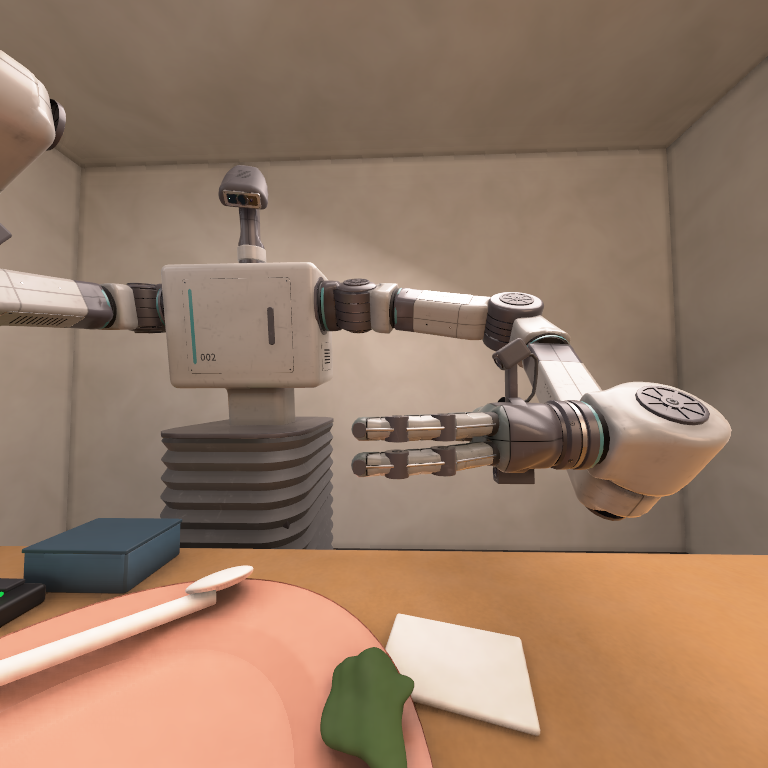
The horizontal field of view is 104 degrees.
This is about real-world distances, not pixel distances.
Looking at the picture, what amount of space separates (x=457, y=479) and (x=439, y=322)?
5.048 feet

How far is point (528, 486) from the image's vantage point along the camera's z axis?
6.246 feet

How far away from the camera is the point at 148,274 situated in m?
2.053

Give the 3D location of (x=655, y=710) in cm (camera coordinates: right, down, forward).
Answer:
(21.6, 26.0, 23.8)

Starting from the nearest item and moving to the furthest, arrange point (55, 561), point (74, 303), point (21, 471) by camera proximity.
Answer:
point (55, 561), point (74, 303), point (21, 471)

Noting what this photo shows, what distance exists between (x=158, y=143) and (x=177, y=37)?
757 millimetres

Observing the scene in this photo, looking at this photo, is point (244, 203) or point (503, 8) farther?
point (503, 8)

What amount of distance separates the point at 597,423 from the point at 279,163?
2551mm

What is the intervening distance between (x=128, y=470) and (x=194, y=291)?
202.3cm

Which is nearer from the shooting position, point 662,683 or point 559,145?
point 662,683

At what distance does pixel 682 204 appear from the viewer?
186.2 cm

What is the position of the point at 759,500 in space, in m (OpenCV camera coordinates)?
(1.860, 0.577, 1.480)

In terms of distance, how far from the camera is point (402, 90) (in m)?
1.588

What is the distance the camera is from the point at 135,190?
2084 millimetres

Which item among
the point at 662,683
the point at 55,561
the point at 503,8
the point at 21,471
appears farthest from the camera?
the point at 21,471

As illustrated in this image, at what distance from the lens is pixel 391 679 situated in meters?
0.218

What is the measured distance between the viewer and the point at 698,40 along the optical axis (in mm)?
1372

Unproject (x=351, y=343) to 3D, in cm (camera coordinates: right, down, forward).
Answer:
(-21.6, -26.9, 198.4)

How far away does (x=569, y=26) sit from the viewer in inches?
51.86

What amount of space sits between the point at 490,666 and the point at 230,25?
7.333 ft

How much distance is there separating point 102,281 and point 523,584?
9.429 feet

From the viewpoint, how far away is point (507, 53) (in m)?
1.419

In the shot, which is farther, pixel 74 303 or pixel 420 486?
pixel 420 486
